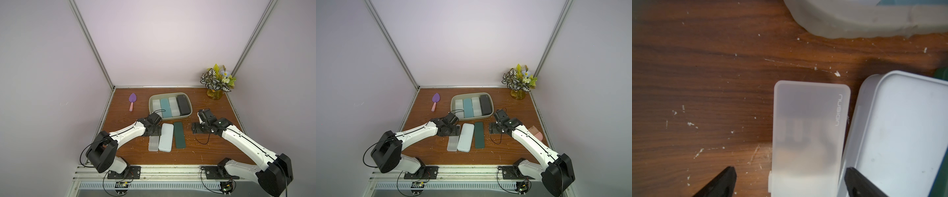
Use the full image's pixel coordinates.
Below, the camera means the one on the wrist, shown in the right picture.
A straight line from the point at (912, 179) to the frosted case near (809, 130) would be 11 centimeters long.
The frosted case near (809, 130) lies at roughly 10 centimeters from the camera.
Judging by eye, the point at (774, 179) is 11 centimeters from the camera.
Looking through the camera, the point at (842, 187) is about 11 centimeters away.
